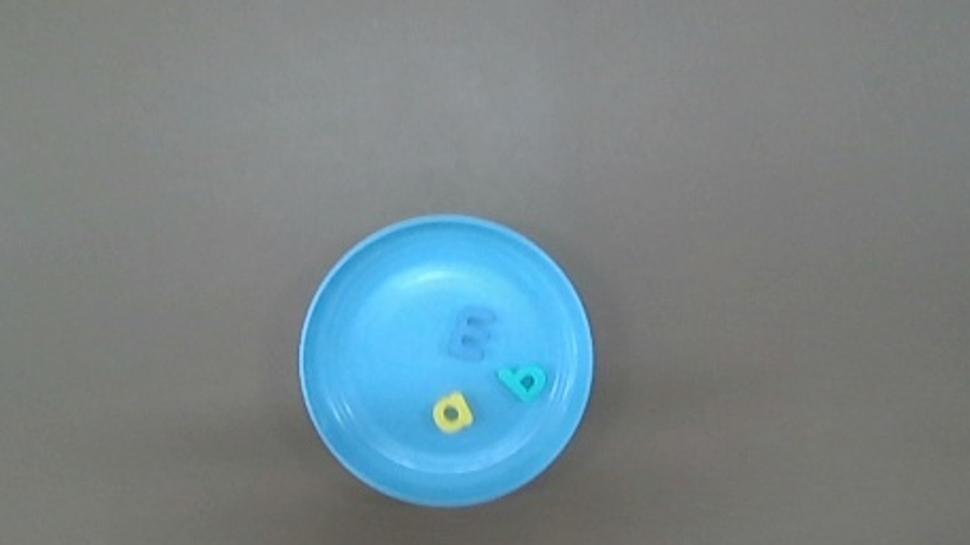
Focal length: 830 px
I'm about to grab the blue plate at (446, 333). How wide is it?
~19.6cm
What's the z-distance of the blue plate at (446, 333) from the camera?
~57.2cm
